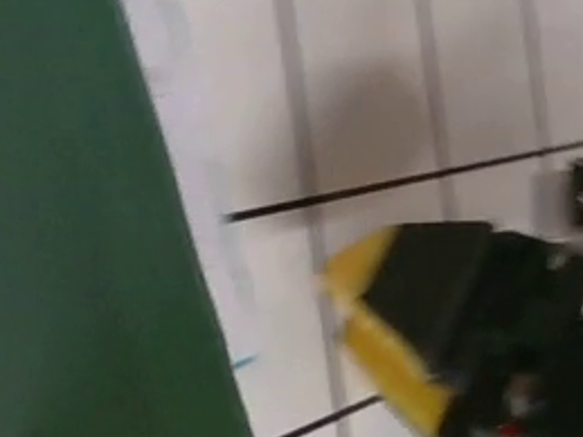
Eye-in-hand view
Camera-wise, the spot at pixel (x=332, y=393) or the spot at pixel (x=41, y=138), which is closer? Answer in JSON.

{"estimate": "spot at pixel (x=41, y=138)"}

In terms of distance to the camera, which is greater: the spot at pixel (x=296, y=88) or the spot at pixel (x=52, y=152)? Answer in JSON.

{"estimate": "spot at pixel (x=296, y=88)"}

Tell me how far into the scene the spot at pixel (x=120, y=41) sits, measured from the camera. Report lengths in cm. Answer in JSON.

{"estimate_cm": 8.3}

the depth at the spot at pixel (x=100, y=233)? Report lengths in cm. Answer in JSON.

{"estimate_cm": 8.4}

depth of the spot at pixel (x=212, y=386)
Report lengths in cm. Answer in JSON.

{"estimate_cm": 8.6}

